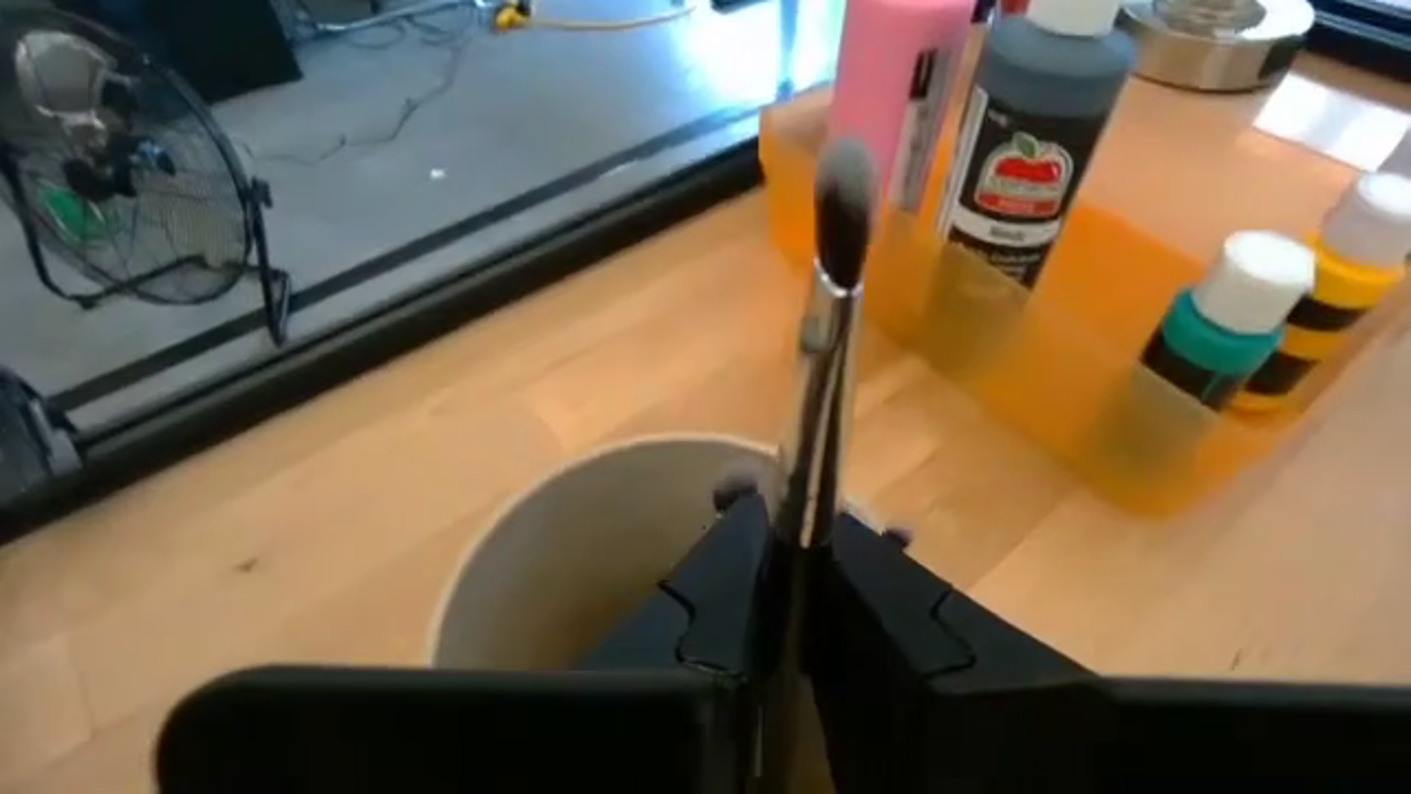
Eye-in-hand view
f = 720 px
In camera coordinates, the brush at <805, 503> has a depth of 9 centimetres.
The distance between the lens and the white cap at <1257, 283> is 22 centimetres.
